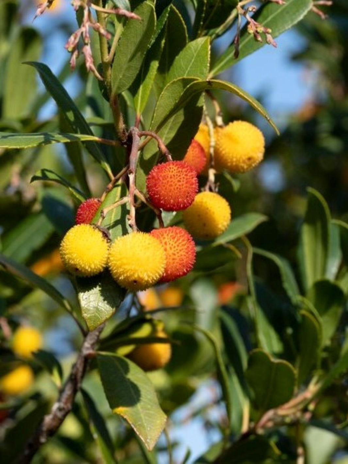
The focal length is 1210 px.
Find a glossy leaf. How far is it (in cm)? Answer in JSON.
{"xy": [69, 111], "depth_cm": 47.9}
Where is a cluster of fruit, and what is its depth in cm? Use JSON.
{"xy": [172, 196], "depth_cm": 43.0}
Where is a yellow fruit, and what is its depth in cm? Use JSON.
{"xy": [137, 260], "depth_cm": 41.1}
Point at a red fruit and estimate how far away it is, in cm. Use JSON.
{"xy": [175, 251], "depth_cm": 42.9}
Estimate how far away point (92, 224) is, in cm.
43.0
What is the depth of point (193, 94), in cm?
45.2
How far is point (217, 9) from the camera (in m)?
0.490
